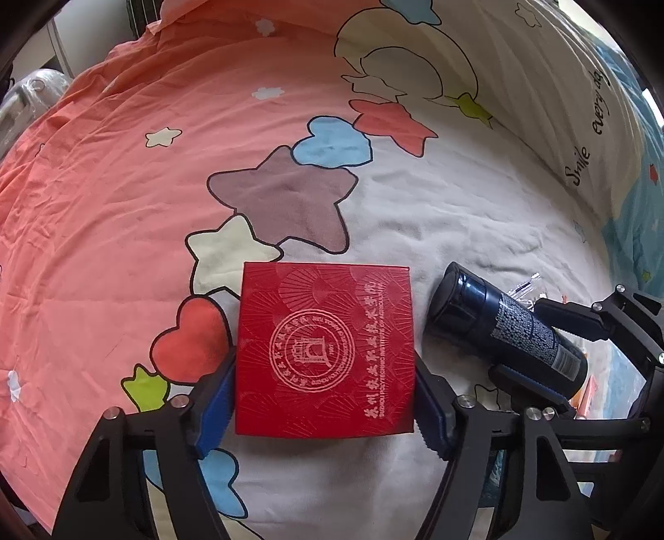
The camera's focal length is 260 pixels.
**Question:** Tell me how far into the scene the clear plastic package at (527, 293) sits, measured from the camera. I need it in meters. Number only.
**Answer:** 0.150

